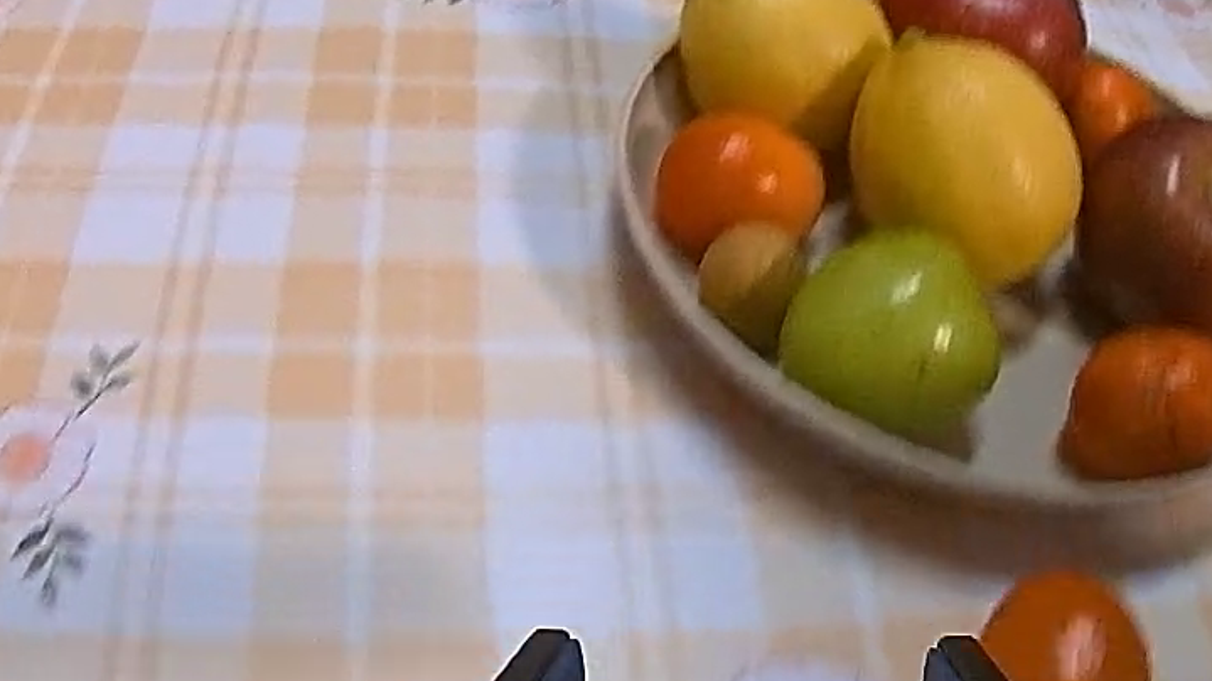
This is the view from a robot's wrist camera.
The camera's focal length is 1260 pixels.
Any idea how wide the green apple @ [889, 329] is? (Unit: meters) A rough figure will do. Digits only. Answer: 0.05
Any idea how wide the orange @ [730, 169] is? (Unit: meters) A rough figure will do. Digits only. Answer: 0.03
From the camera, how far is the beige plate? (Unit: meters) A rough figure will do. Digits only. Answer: 0.33
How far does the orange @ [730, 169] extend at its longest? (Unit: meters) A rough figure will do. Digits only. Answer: 0.04
